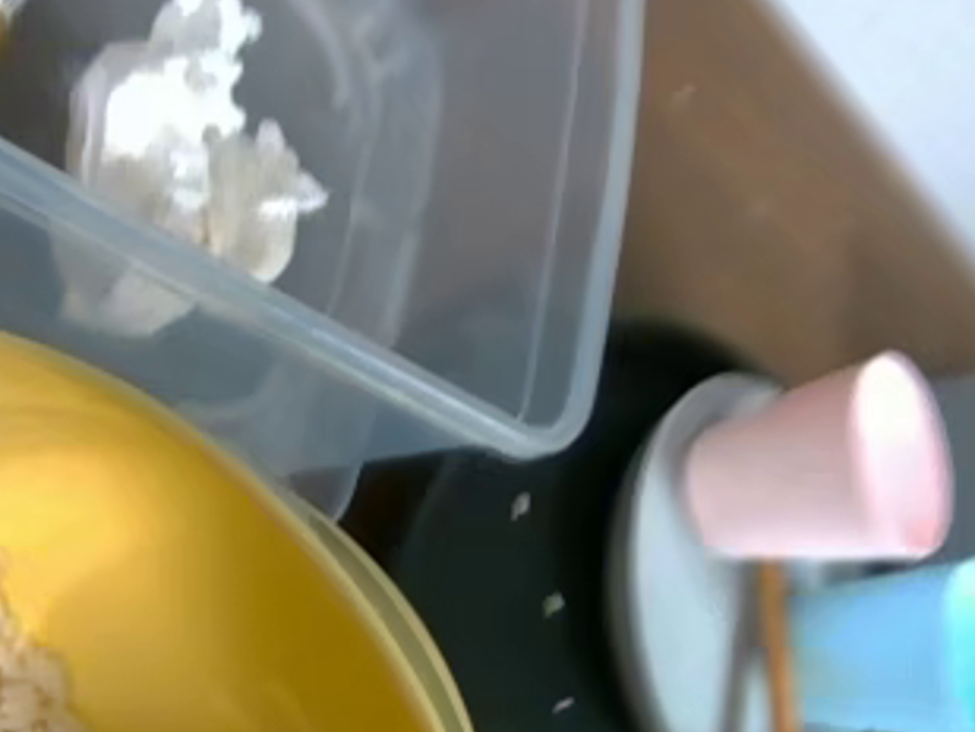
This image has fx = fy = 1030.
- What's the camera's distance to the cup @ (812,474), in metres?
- 0.370m.
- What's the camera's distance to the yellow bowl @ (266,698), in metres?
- 0.117m.
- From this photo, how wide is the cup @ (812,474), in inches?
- 2.5in.
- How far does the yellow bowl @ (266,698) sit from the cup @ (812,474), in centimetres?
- 29.0cm.
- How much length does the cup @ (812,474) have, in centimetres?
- 10.2cm.
